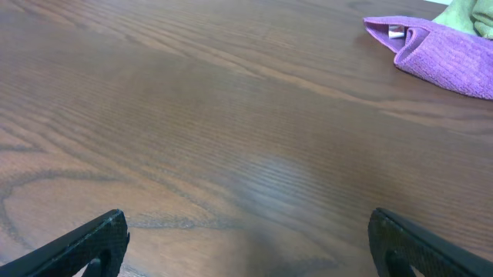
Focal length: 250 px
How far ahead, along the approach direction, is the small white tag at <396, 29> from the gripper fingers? ~32.0 centimetres.
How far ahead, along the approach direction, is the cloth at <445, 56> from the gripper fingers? ~25.0 centimetres.
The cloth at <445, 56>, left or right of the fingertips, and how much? Right by 24.8 centimetres.
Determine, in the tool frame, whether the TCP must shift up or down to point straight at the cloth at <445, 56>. Up.
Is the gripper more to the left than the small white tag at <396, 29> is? Yep.
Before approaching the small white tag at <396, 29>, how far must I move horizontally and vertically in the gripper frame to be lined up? Right by 21.7 centimetres; up by 6.5 centimetres.
